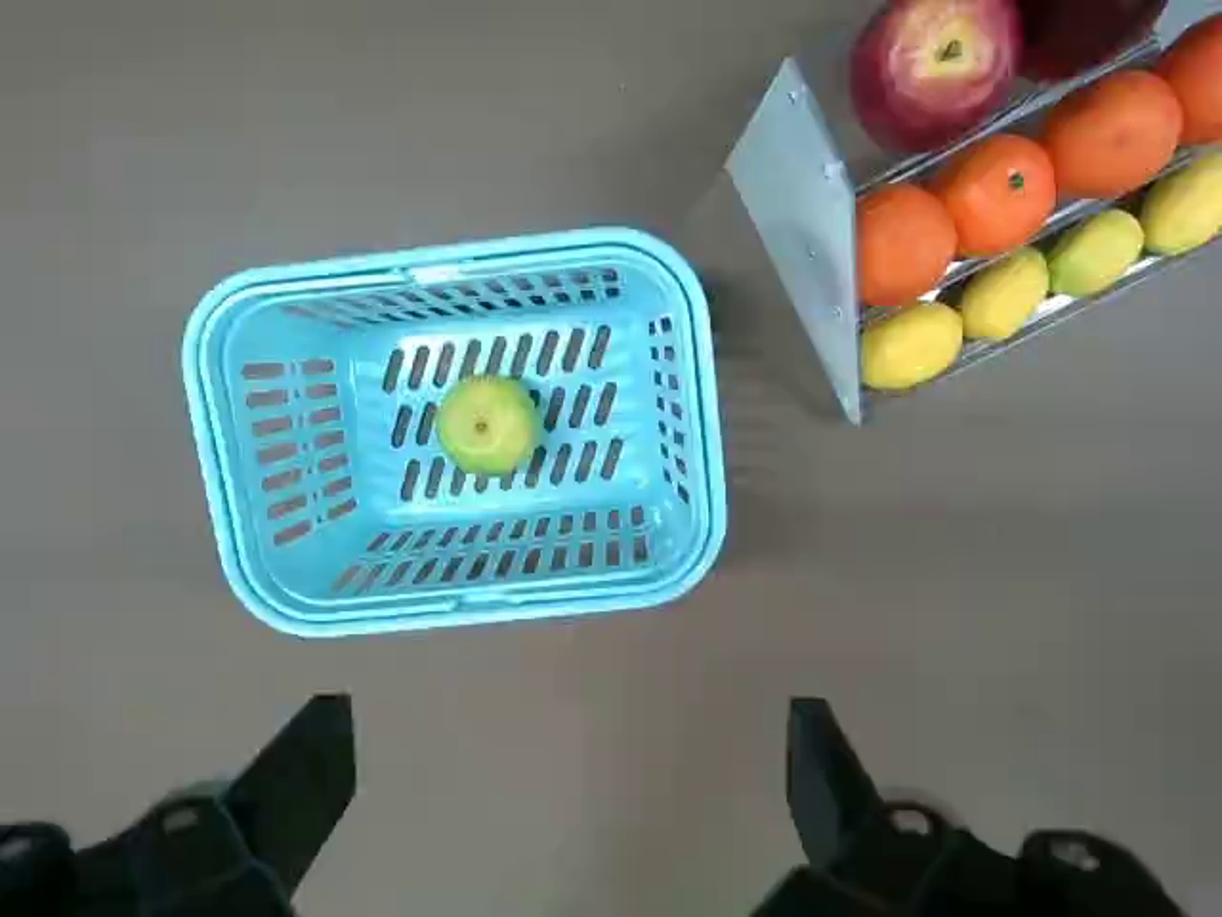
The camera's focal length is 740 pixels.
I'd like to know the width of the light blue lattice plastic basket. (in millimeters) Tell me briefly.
About 323 mm.

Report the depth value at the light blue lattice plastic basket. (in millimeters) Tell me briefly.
The light blue lattice plastic basket sits about 496 mm away.

